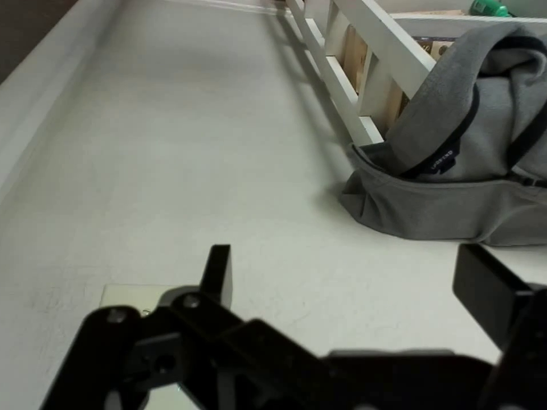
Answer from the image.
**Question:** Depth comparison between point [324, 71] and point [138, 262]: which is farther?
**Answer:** point [324, 71]

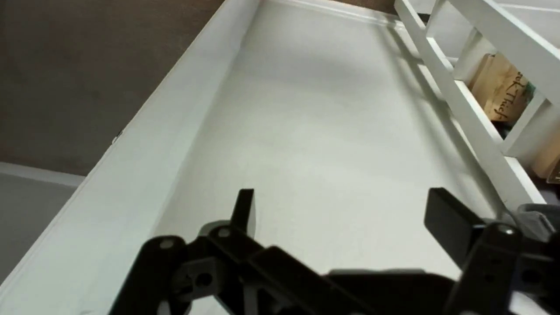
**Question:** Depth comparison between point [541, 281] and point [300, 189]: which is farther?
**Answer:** point [300, 189]

